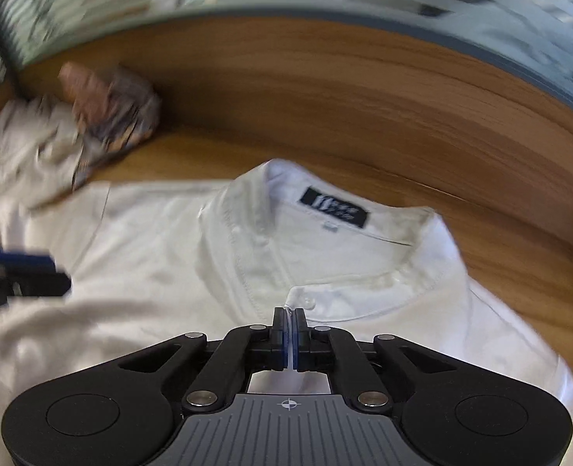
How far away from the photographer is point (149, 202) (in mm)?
251

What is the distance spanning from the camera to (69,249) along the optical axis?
23.2 centimetres

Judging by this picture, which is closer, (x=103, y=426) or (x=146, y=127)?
(x=103, y=426)

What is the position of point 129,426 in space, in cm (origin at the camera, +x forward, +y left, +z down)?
(4.2, 3.1, 3.8)

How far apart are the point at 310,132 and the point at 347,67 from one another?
0.073 m

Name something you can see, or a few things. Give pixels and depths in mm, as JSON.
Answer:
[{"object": "white shirt", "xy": [156, 254], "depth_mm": 209}]

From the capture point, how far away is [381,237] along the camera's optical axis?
0.205m

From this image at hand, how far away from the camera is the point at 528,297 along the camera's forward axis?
171mm

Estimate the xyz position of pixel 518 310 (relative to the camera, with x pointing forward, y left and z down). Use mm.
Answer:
(167, -180, 58)

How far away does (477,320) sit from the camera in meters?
0.161

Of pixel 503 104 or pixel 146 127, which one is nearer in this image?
pixel 503 104

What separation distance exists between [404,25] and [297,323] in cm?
19.0

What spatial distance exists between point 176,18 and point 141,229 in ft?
0.653

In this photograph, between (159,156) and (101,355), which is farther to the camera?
(159,156)

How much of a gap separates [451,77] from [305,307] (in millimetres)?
184

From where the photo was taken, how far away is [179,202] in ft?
0.800

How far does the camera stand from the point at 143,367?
0.068 meters

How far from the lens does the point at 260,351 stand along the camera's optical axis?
0.089 meters
